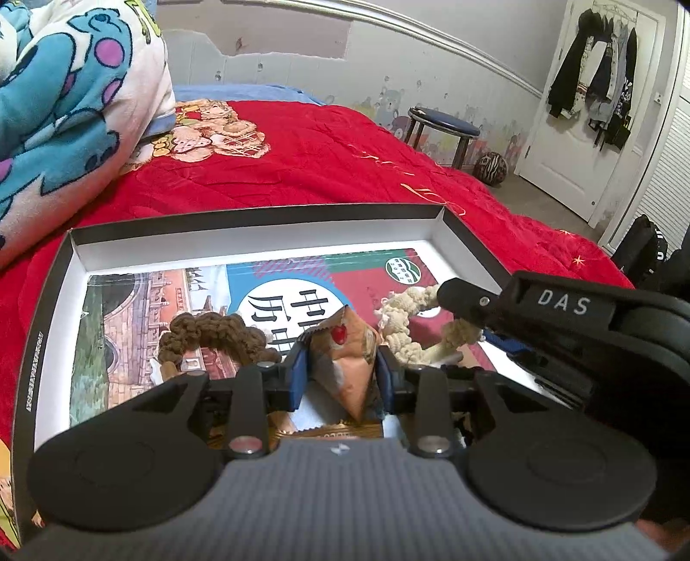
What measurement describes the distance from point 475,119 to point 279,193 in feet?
6.29

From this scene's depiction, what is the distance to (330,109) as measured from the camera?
0.62 m

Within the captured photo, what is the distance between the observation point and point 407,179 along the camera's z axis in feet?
1.29

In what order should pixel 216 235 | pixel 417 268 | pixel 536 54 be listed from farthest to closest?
1. pixel 536 54
2. pixel 417 268
3. pixel 216 235

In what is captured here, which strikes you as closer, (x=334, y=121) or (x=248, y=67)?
(x=334, y=121)

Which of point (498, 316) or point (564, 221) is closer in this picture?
point (498, 316)

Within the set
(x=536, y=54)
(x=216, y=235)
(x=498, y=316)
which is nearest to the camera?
(x=498, y=316)

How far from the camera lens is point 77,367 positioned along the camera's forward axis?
0.440ft

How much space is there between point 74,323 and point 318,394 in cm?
16.2

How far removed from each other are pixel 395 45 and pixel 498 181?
1261 mm

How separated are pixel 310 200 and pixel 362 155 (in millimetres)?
162

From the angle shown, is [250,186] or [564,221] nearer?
[250,186]

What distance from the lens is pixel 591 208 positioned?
6.595 feet

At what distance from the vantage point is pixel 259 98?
0.67 meters

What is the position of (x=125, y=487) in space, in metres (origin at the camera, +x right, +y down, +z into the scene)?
(-0.039, 0.039, 0.039)

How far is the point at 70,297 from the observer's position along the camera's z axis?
6.27 inches

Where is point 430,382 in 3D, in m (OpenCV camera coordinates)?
(0.026, 0.032, 0.089)

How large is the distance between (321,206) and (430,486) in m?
0.22

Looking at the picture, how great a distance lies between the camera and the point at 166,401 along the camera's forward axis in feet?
0.25

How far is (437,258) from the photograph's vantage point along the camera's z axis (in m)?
0.28

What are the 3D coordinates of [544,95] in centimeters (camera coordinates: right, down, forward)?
(172.8, -151.4, 200.3)

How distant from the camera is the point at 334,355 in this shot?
0.13 metres

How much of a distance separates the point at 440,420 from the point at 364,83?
1.40m
